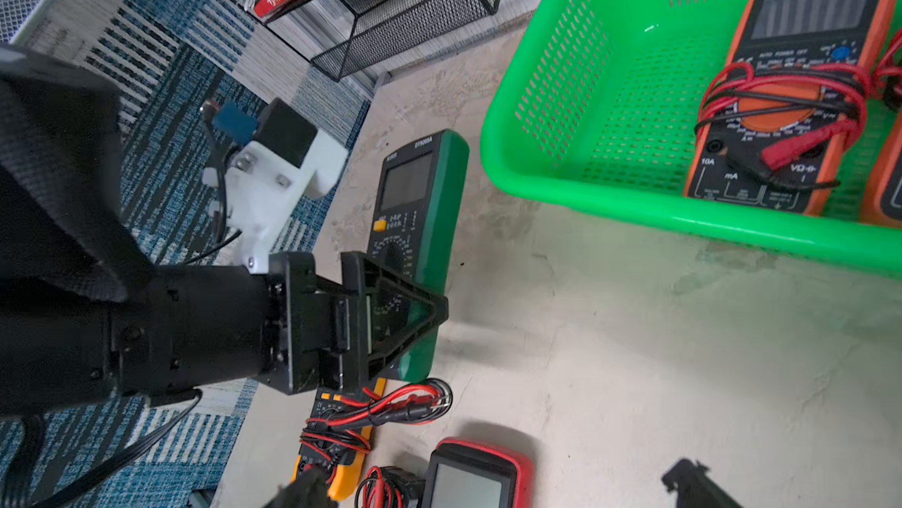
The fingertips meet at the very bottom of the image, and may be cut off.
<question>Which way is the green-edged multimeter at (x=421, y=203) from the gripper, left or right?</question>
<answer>Left.</answer>
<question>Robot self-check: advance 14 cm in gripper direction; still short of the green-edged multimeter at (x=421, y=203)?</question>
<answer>Yes.</answer>
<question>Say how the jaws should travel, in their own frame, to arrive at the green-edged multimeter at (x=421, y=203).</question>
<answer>5.5 cm left, then 2.7 cm up, then 17.6 cm forward.</answer>
